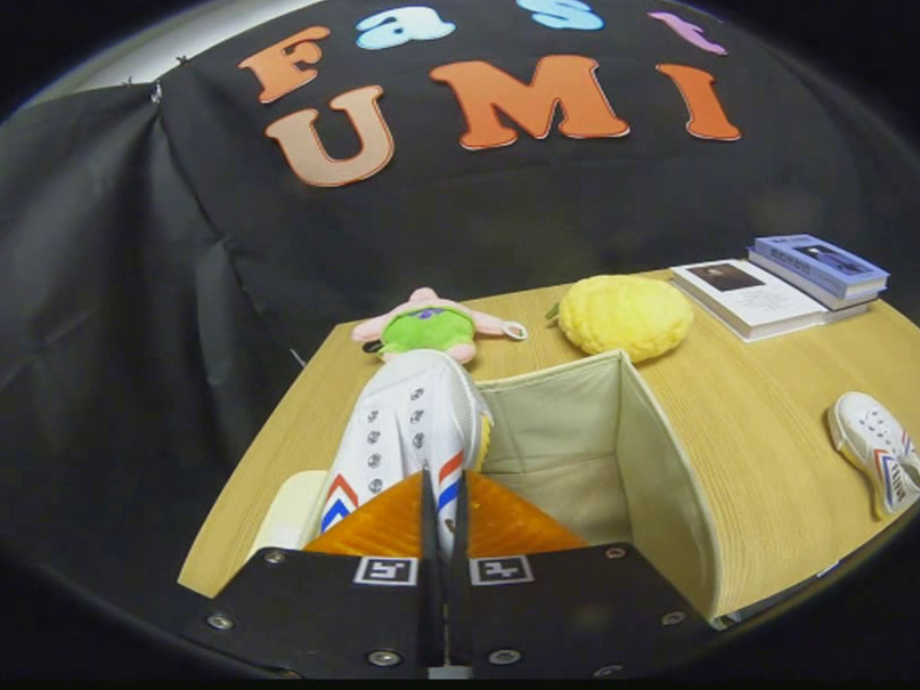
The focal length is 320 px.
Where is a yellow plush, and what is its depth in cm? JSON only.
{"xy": [620, 311], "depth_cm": 30.8}
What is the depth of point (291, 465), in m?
0.340
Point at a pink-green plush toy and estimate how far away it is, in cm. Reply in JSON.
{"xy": [432, 323], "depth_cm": 40.0}
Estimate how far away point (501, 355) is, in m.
0.430
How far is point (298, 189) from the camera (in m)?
0.603
